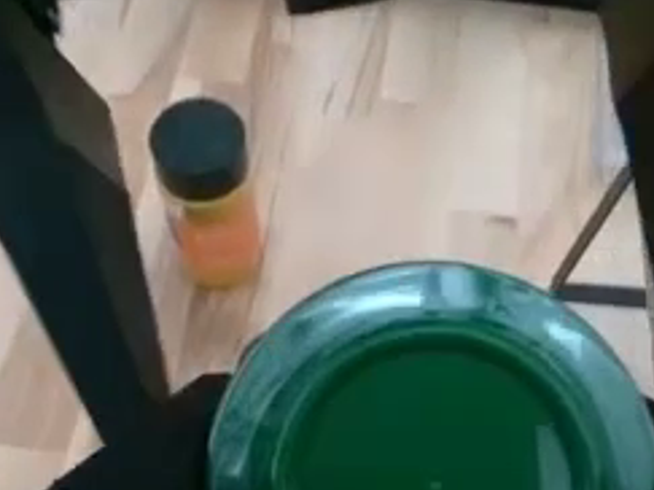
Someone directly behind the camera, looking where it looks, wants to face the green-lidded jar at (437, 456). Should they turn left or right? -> Right.
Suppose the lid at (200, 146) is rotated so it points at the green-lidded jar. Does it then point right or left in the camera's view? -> Right.
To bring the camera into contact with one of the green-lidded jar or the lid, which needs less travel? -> The green-lidded jar.
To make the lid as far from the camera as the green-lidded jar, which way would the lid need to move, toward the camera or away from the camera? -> Toward the camera.
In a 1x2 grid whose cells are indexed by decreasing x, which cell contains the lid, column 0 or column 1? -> Column 1.
